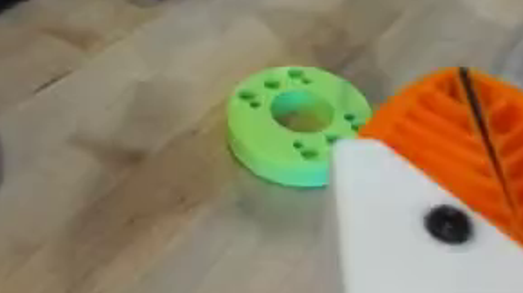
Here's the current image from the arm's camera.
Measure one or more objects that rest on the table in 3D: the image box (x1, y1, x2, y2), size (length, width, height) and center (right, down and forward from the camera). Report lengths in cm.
- green plastic ring: [226, 67, 371, 188], [8.3, 7.4, 2.0], [1.7, -1.2, 39.4] cm

